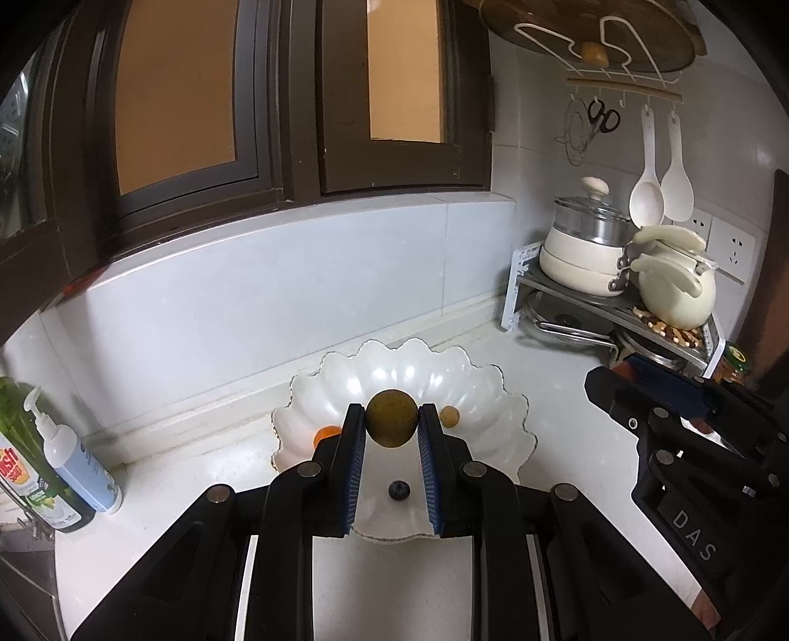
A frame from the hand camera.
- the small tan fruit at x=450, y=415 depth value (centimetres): 36.5
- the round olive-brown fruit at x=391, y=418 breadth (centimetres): 2.0
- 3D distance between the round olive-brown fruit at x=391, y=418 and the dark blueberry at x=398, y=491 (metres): 0.218
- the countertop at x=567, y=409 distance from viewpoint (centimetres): 39.0
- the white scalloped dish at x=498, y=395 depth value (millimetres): 355
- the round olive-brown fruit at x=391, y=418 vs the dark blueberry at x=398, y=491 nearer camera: round olive-brown fruit
